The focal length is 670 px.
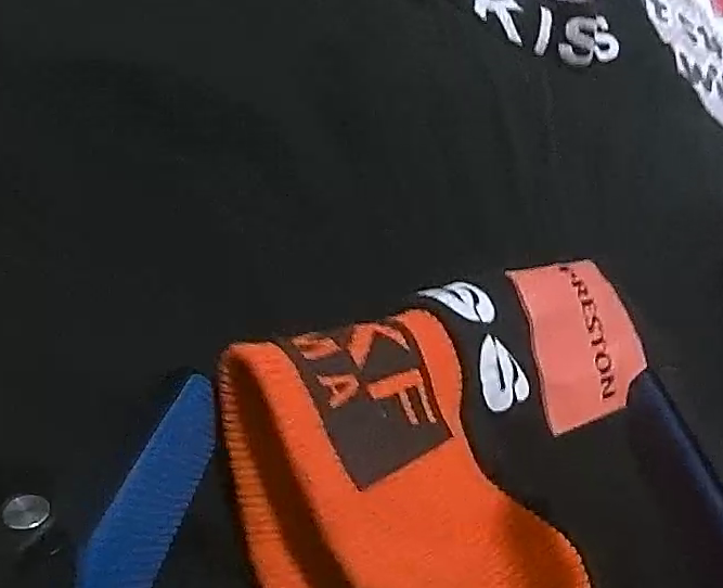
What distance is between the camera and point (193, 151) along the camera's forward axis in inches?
5.04

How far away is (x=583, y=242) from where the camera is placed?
189mm

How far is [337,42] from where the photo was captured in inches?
6.17

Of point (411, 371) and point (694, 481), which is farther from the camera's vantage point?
point (411, 371)

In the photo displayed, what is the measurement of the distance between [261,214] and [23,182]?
4.9 cm

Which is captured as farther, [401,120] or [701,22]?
[701,22]

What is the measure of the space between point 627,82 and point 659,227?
6.3 cm

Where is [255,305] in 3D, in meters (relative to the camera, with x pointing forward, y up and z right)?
(0.130, -0.002, -0.021)

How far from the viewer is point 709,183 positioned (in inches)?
9.67

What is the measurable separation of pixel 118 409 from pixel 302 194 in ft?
0.197

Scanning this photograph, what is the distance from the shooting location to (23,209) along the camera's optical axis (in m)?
0.105

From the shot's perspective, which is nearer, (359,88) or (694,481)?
(694,481)

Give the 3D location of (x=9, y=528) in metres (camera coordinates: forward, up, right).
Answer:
(0.070, -0.030, -0.043)

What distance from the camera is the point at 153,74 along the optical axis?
0.412 feet

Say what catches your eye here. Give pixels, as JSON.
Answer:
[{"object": "orange cuff", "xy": [408, 528]}]

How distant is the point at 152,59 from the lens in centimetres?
12.6

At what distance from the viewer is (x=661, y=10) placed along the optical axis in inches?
11.69

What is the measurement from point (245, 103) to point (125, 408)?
0.068 metres
